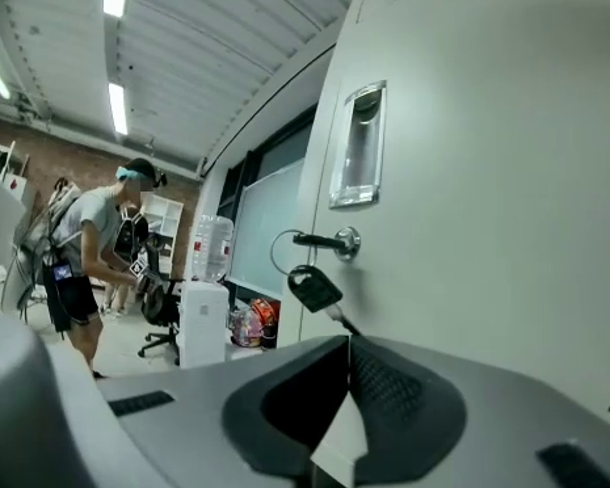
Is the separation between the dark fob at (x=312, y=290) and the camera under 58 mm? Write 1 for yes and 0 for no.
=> 0
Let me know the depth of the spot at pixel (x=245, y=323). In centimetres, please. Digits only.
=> 147.9
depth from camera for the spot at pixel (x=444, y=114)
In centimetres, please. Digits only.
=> 7.8
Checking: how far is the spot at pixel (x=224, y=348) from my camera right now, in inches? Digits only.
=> 51.1
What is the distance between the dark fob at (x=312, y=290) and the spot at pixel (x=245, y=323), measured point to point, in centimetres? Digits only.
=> 157.2
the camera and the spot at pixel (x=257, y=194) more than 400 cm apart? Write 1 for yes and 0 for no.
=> 0
